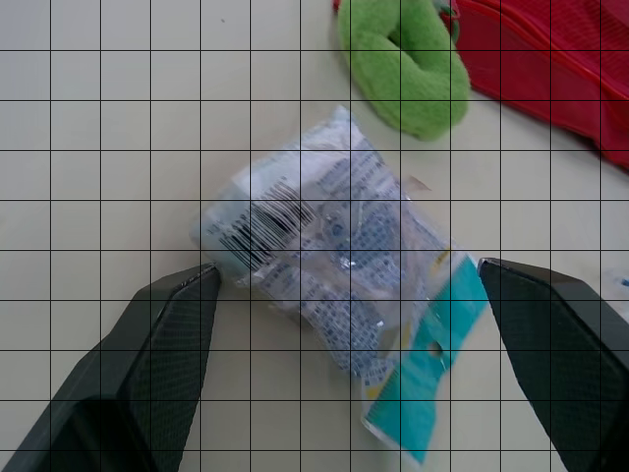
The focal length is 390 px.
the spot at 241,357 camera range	97 millimeters.
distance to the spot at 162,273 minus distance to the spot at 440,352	-20 millimeters.
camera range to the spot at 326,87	145 millimeters.
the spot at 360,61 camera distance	146 millimeters.
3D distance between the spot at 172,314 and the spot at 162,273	27 millimeters.
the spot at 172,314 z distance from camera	71 millimeters.
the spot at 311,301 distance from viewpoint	99 millimeters.
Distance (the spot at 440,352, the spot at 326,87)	101 millimeters.
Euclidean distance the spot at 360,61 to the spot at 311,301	97 millimeters.
